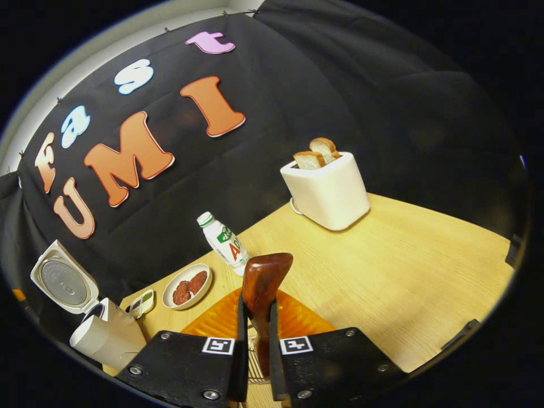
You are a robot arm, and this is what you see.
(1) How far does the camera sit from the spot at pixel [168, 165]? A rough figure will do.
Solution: 58 centimetres
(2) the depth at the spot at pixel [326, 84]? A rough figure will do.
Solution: 62 centimetres
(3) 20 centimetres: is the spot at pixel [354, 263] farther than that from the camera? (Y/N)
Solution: Y
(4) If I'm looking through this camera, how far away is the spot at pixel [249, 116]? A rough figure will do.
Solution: 61 centimetres
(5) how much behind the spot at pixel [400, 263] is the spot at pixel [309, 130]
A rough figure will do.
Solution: 46 centimetres
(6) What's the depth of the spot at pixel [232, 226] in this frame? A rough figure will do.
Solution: 71 centimetres
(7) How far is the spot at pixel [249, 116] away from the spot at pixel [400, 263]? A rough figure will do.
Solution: 68 centimetres
